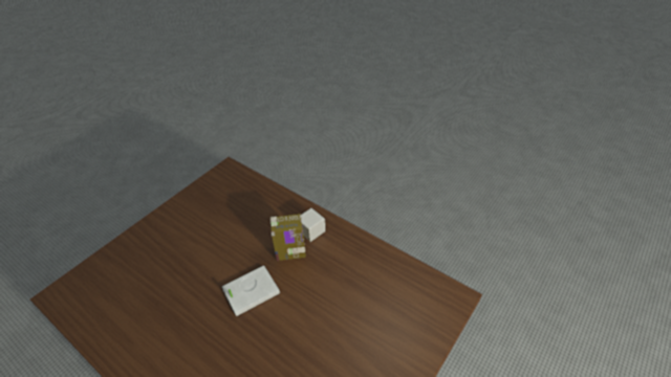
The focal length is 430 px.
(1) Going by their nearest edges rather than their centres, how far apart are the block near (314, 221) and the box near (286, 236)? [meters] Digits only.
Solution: 0.012
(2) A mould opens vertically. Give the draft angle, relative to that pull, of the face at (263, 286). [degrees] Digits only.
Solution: 90
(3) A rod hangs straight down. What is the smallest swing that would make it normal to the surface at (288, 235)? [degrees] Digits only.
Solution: 88
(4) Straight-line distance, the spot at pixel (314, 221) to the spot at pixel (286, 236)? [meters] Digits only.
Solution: 0.095
